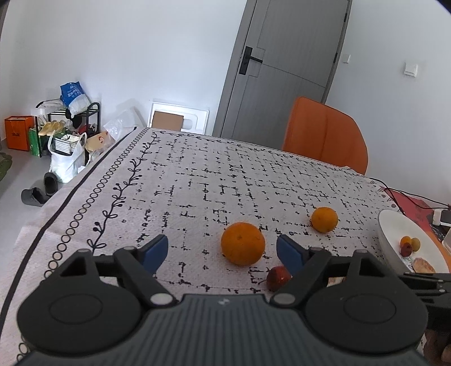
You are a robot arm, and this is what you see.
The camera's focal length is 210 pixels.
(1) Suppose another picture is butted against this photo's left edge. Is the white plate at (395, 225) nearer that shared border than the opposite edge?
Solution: No
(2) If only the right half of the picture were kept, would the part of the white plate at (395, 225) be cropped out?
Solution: No
